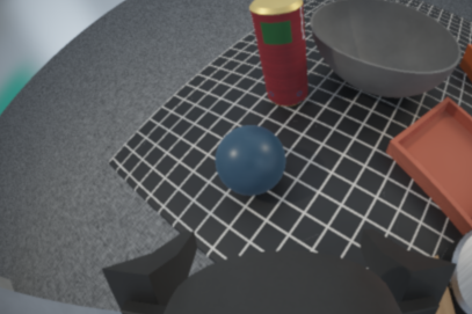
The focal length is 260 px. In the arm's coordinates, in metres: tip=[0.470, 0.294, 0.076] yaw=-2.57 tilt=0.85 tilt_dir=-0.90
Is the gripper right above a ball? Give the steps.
Ball: at (251, 160)
Where the gripper would land, going straight down: (293, 275)
Error right in the picture ≈ -0.028 m
Error up in the picture ≈ 0.084 m
Picture right, in the arm's axes = (cos(yaw), sin(yaw)) = (cos(-2.57), sin(-2.57)) = (-0.841, -0.541)
Picture up, in the arm's axes = (-sin(yaw), cos(yaw)) = (0.541, -0.841)
Move = error right × picture right + error up × picture up = -0.028 × (-0.841, -0.541) + 0.084 × (0.541, -0.841) = (0.069, -0.055) m
New position = tip + move = (0.470, 0.294) + (0.069, -0.055) = (0.539, 0.239) m
Length of the move = √(0.069² + (-0.055)²) = 0.088 m
Lined up (within 0.02 m)? 0.088 ≥ 0.02, so no
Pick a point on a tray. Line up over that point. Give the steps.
Tray: at (454, 162)
Where the gripper would land, going straight down: (293, 275)
Error right in the picture ≈ 0.192 m
Error up in the picture ≈ 0.103 m
Picture right, in the arm's axes = (cos(yaw), sin(yaw)) = (cos(-2.57), sin(-2.57)) = (-0.841, -0.541)
Picture up, in the arm's axes = (-sin(yaw), cos(yaw)) = (0.541, -0.841)
Move = error right × picture right + error up × picture up = 0.192 × (-0.841, -0.541) + 0.103 × (0.541, -0.841) = (-0.106, -0.190) m
New position = tip + move = (0.470, 0.294) + (-0.106, -0.190) = (0.364, 0.104) m
Length of the move = √((-0.106)² + (-0.190)²) = 0.218 m
Lined up already (within 0.02 m)? 0.218 ≥ 0.02, so no
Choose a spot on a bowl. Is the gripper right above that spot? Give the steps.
Bowl: at (384, 45)
Where the gripper would land, going straight down: (293, 275)
Error right in the picture ≈ 0.163 m
Error up in the picture ≈ 0.318 m
Picture right, in the arm's axes = (cos(yaw), sin(yaw)) = (cos(-2.57), sin(-2.57)) = (-0.841, -0.541)
Picture up, in the arm's axes = (-sin(yaw), cos(yaw)) = (0.541, -0.841)
Move = error right × picture right + error up × picture up = 0.163 × (-0.841, -0.541) + 0.318 × (0.541, -0.841) = (0.035, -0.356) m
New position = tip + move = (0.470, 0.294) + (0.035, -0.356) = (0.505, -0.062) m
Length of the move = √(0.035² + (-0.356)²) = 0.358 m
Lined up (within 0.02 m)? 0.358 ≥ 0.02, so no
